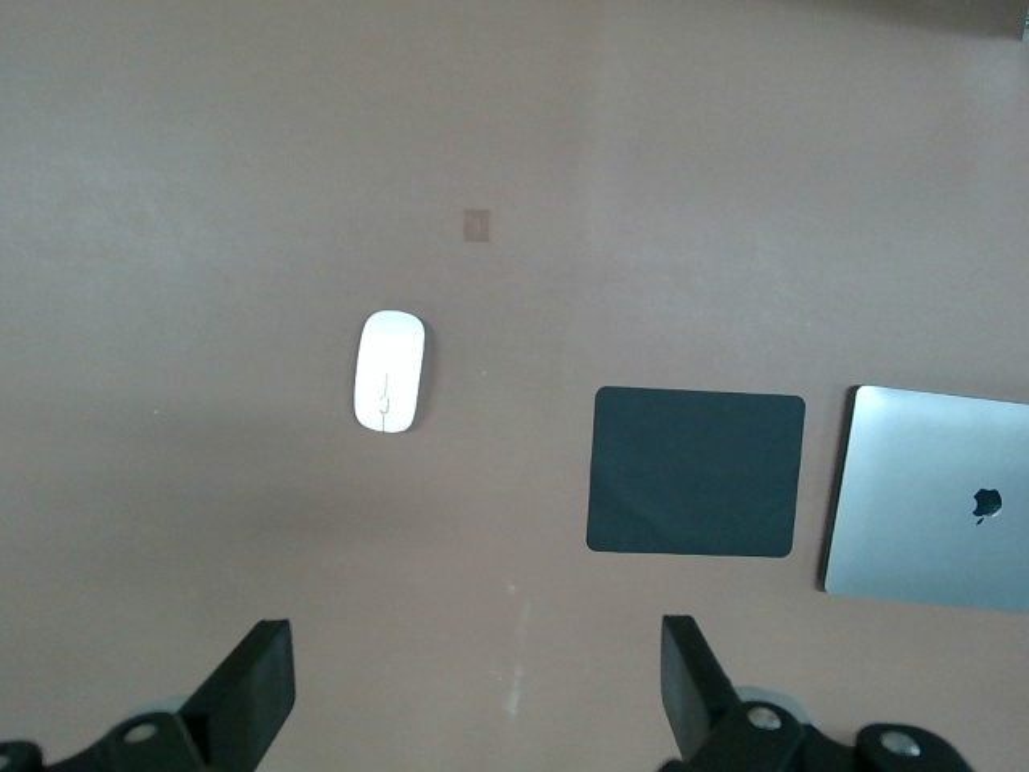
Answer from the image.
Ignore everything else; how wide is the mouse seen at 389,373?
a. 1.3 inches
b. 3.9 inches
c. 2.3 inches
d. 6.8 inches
c
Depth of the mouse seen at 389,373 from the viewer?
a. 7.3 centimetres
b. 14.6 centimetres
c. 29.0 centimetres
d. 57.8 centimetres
d
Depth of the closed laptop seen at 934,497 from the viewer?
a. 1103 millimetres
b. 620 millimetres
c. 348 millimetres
b
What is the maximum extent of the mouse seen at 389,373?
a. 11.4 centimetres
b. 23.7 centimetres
a
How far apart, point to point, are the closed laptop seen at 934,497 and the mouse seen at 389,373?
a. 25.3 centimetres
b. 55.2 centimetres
b
